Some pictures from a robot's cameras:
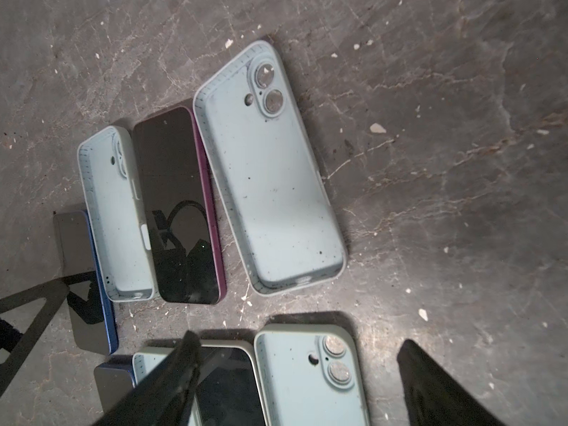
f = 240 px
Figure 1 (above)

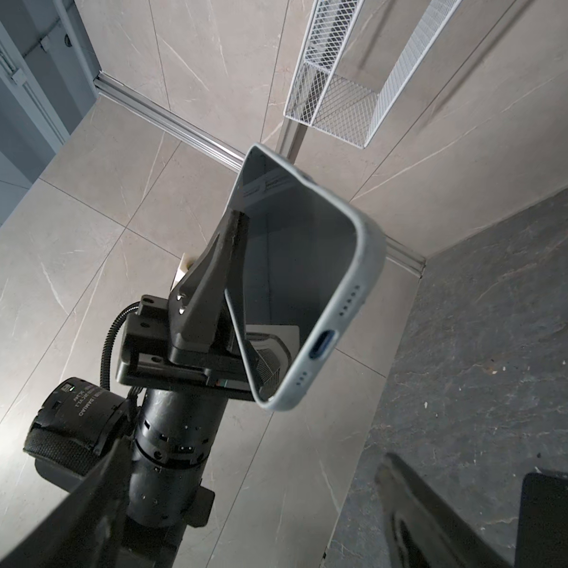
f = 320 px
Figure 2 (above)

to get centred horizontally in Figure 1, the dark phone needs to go right.
